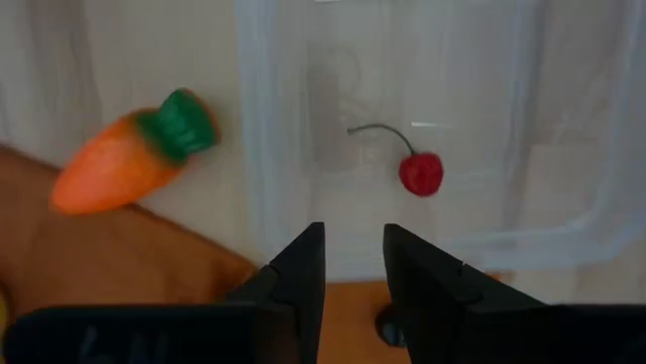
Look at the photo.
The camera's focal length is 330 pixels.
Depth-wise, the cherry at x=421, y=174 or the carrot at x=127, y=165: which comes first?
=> carrot
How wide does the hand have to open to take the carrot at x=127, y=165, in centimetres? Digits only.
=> 3.6
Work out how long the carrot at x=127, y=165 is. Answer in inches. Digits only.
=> 3.4
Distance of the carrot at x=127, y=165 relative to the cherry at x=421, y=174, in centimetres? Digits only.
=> 14.4
